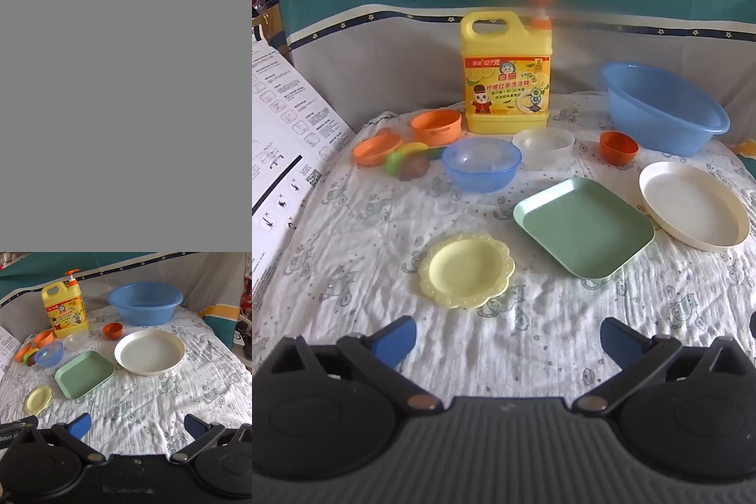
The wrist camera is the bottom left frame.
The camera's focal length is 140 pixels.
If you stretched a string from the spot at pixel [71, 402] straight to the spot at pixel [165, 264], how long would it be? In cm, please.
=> Somewhere around 62 centimetres.
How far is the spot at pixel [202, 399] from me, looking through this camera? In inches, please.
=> Somewhere near 10 inches.
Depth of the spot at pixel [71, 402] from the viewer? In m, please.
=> It's 0.31 metres away.
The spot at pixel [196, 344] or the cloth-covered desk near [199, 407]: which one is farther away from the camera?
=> I'd go with the spot at pixel [196, 344].
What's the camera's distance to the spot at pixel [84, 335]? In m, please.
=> Estimated at 0.44 metres.
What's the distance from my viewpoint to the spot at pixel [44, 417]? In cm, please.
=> Estimated at 29 centimetres.
